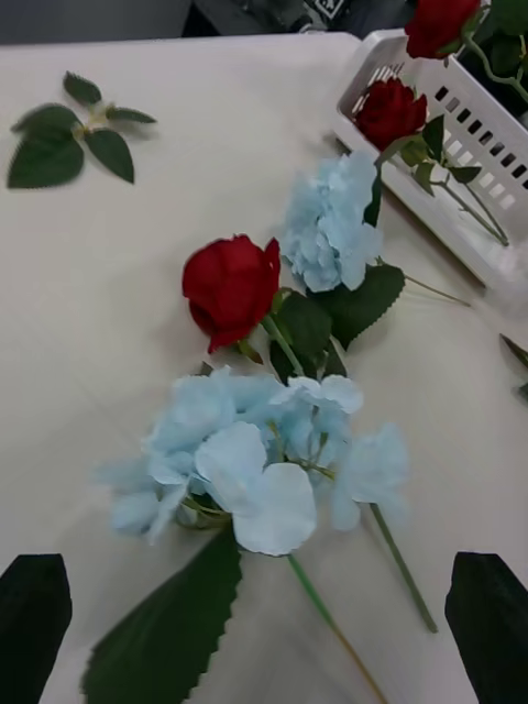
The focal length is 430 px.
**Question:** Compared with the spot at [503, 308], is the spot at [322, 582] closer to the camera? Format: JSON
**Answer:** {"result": true}

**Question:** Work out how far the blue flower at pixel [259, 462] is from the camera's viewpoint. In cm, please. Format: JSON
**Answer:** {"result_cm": 20.1}

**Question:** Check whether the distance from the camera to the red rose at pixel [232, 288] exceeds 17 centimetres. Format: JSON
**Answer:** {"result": true}

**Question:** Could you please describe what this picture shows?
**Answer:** Red roses and light blue flowers with green leaves and stems lie on a pale tabletop, with a white slotted basket at the upper right and dark gripper fingers at the lower edges.

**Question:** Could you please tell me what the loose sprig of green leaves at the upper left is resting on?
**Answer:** The pale tabletop.

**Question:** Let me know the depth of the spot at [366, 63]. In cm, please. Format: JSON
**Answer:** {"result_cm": 51.9}

